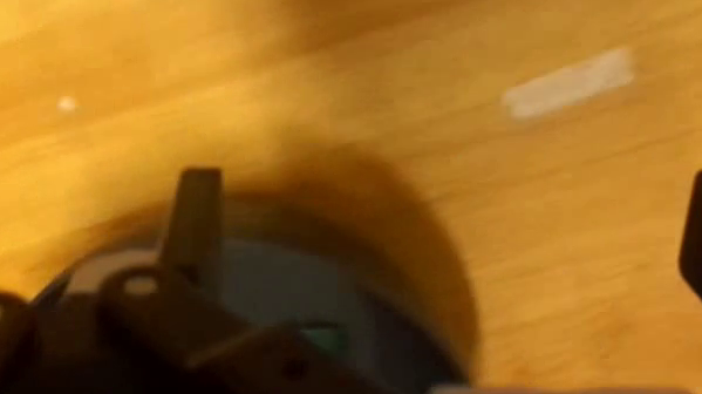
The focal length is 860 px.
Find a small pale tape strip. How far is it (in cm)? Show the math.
Position in the image: (570, 86)
Endpoints: (505, 110), (634, 61)
Size in pixels = sqrt((634 - 505)**2 + (110 - 61)**2) = 138 px
Physical size ~ 4.4 cm
Distance = focal length * physical size / size in pixels = 860 * 4.4 / 138 = 27.4 cm
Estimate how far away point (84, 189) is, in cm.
32.5
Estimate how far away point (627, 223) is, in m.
0.31
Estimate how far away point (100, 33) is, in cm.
29.9
